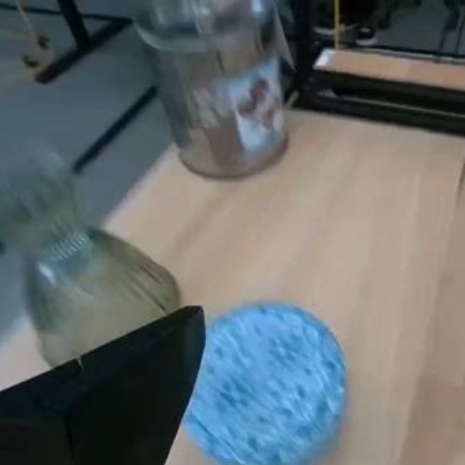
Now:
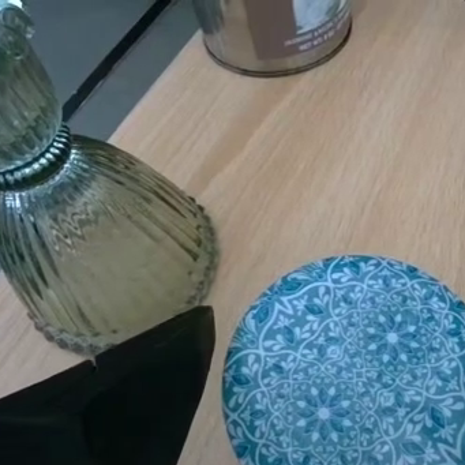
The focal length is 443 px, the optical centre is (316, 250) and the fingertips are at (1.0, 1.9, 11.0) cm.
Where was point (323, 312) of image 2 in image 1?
[242, 338]
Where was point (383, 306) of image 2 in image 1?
[279, 334]
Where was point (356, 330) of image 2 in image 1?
[261, 348]
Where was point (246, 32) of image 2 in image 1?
[208, 150]
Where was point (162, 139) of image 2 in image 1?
[147, 223]
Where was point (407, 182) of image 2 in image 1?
[319, 254]
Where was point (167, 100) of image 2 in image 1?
[150, 195]
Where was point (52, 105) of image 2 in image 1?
[79, 216]
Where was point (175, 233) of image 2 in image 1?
[152, 293]
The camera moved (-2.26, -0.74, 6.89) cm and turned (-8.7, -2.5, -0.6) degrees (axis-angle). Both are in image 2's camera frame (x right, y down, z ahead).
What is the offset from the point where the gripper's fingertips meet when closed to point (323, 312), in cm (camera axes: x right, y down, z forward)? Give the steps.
Same point in image 1: (242, 338)
Lens distortion: small
Without the rotation = (242, 338) rotated by (8.7, 2.5, 0.6) degrees = (262, 269)
Shift in x = 262 - 323 = -61 px
Pixels from centre = 262 - 316 = -54 px
Depth = (focal length * move right - pixels from centre * move ahead) / shift = (443 * (-2.26) - (-54) * 6.89) / (-61) = (-1001.18 - (-372.06)) / (-61) = -629.12 / (-61) = 10.3 cm
Right of the camera = (x - centre x) * depth / focal length = (323 - 316) * 10.3 / 443 = 0.2 cm
Down from the camera = (y - centre y) * depth / focal length = (312 - 250) * 10.3 / 443 = 1.4 cm
From the fingertips = (right, down, depth) - fingertips = (0.2, 1.4, 10.3) - (1.0, 1.9, 11.0) = (-0.8, -0.5, -0.7) cm
Between the fingers? yes
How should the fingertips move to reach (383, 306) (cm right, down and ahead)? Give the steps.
Same point in image 1: (279, 334)
Lens distortion: small
Without the rotation = (279, 334) rotated by (8.7, 2.5, 0.6) degrees = (298, 265)
Shift in x = 298 - 383 = -85 px
Pixels from centre = 298 - 316 = -18 px
Depth = (focal length * move right - pixels from centre * move ahead) / shift = (443 * (-2.26) - (-18) * 6.89) / (-85) = (-1001.18 - (-124.02)) / (-85) = -877.16 / (-85) = 10.3 cm
Right of the camera = (x - centre x) * depth / focal length = (383 - 316) * 10.3 / 443 = 1.6 cm
Down from the camera = (y - centre y) * depth / focal length = (306 - 250) * 10.3 / 443 = 1.3 cm
From the fingertips = (right, down, depth) - fingertips = (1.6, 1.3, 10.3) - (1.0, 1.9, 11.0) = (0.6, -0.6, -0.7) cm
Between the fingers? yes
